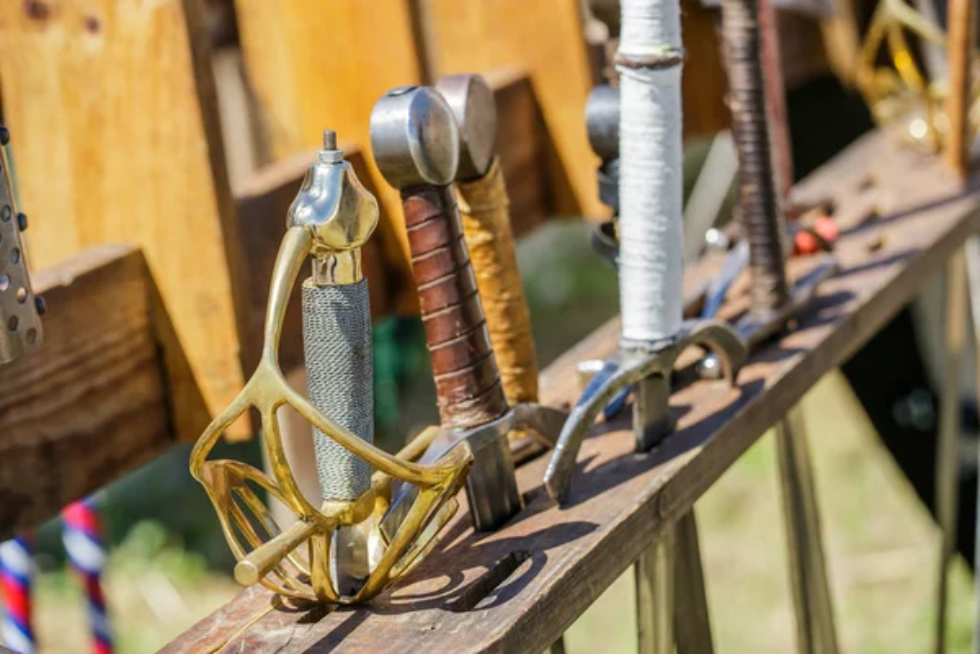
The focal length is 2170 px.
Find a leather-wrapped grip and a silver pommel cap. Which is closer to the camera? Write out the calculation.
Leather-wrapped grip: pixel (498, 280), depth: about 101.6 cm
Silver pommel cap: pixel (334, 215), depth: about 84.1 cm
Depths: 84.1 < 101.6
Answer: silver pommel cap
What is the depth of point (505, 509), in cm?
97.1
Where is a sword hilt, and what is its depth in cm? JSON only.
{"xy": [337, 314], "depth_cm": 85.3}
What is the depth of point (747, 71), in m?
1.19
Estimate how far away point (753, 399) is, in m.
1.10
